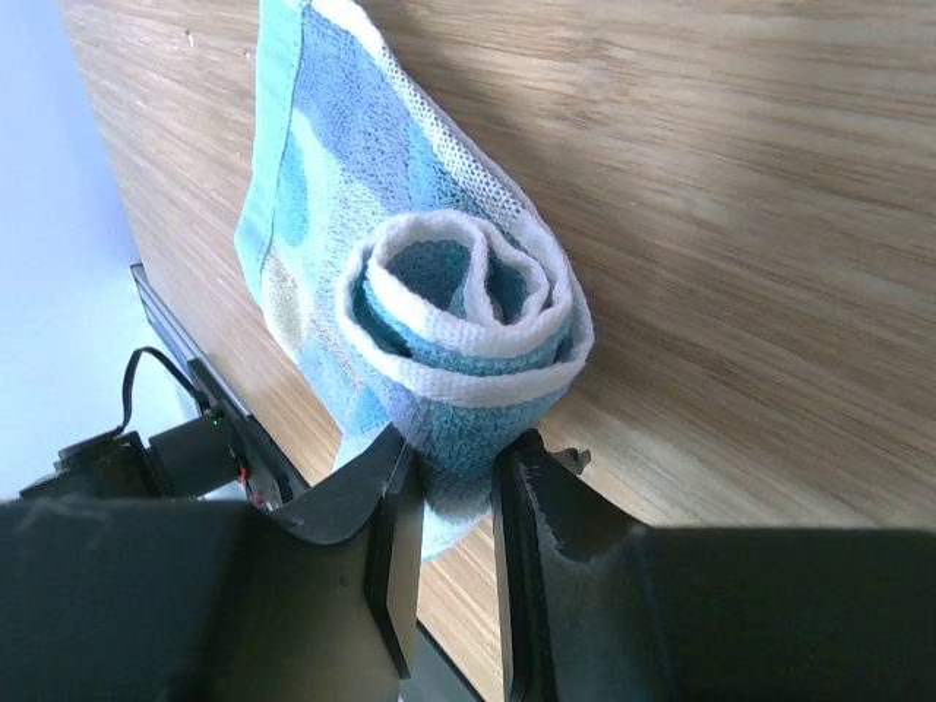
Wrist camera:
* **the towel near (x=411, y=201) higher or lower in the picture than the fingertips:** higher
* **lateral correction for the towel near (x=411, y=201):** left
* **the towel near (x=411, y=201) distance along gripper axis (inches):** 1.5
